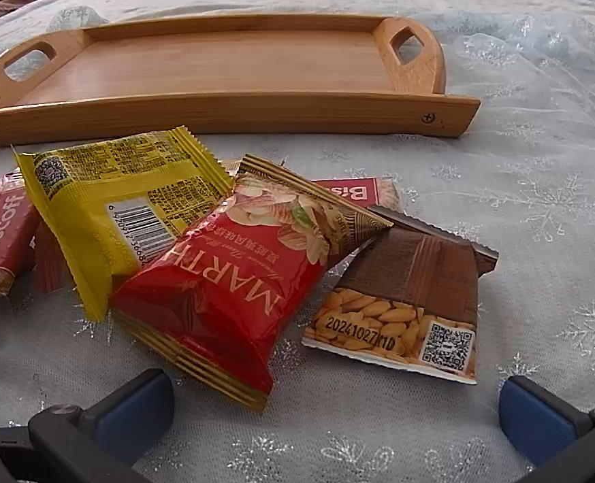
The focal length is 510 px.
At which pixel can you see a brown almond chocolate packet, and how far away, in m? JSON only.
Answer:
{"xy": [406, 301], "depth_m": 0.155}

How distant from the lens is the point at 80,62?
42.1cm

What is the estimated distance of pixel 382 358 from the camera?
0.144 m

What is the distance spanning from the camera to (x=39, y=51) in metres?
0.433

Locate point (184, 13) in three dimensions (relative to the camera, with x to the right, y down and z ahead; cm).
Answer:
(-14.8, -29.3, 59.7)

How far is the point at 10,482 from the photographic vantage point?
2.35 inches

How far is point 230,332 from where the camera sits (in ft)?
0.442

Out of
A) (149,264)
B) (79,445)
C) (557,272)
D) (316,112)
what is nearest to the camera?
(79,445)

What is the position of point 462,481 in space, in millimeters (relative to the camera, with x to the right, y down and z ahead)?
(41, 61, 114)

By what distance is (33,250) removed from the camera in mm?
177

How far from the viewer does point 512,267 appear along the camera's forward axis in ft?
0.591

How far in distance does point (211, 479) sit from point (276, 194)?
3.54 inches

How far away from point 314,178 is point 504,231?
0.311 ft

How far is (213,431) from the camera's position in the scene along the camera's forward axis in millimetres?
130

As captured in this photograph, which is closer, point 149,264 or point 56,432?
point 56,432

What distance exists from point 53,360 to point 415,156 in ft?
0.664

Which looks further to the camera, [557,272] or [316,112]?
[316,112]

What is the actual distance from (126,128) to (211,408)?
20.6 centimetres

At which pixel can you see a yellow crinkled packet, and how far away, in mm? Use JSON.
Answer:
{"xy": [120, 213], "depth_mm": 169}
